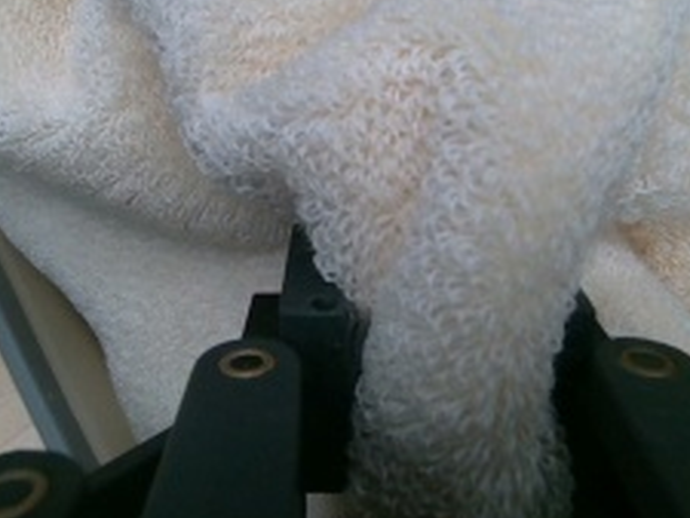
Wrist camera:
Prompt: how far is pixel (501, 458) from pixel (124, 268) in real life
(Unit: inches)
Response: 3.8 in

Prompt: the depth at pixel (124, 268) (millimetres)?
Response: 146 mm

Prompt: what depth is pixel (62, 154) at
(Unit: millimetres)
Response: 116 mm

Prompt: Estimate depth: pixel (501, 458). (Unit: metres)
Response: 0.078 m

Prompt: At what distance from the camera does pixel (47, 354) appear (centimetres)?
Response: 16.2 cm

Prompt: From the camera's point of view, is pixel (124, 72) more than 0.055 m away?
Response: Yes

